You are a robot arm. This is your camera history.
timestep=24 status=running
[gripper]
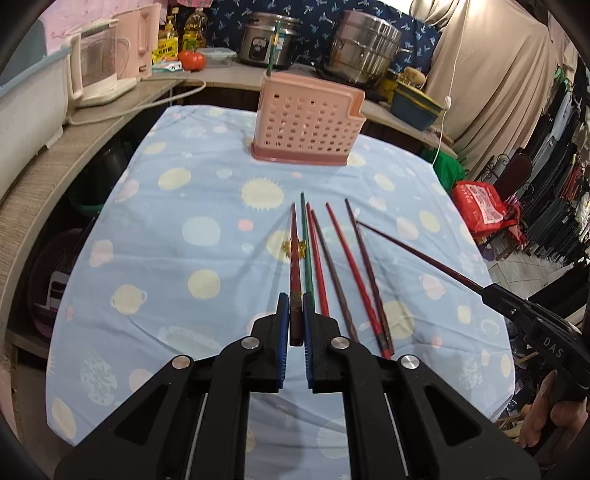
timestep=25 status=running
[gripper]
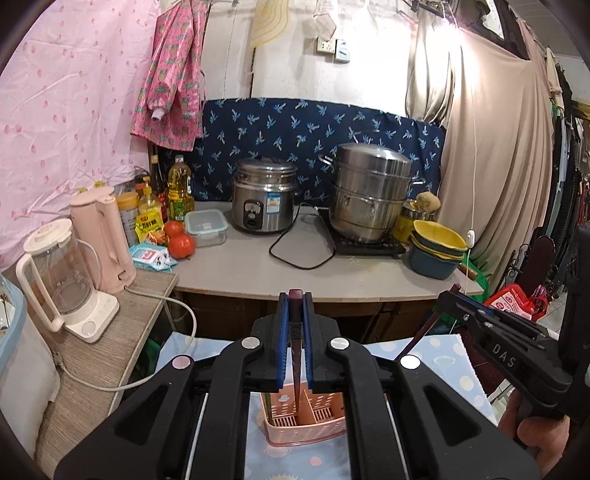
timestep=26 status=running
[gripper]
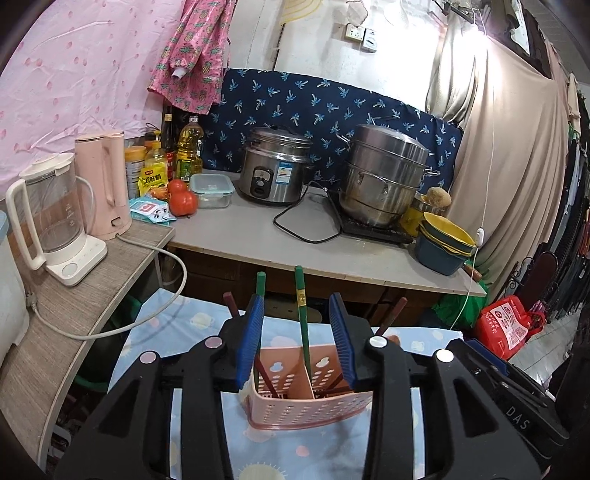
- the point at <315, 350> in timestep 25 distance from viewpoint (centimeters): 7
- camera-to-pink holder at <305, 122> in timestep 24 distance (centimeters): 33
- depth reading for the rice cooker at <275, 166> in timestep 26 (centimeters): 72
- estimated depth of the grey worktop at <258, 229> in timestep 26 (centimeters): 66
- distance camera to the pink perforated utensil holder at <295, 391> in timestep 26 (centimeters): 25
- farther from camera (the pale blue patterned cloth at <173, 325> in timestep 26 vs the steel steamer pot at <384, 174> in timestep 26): steel steamer pot
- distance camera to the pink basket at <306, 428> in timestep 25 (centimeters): 21
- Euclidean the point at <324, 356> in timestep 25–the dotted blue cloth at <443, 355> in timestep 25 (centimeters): 57
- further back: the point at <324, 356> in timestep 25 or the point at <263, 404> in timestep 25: point at <263, 404> in timestep 25
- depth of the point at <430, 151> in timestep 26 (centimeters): 89
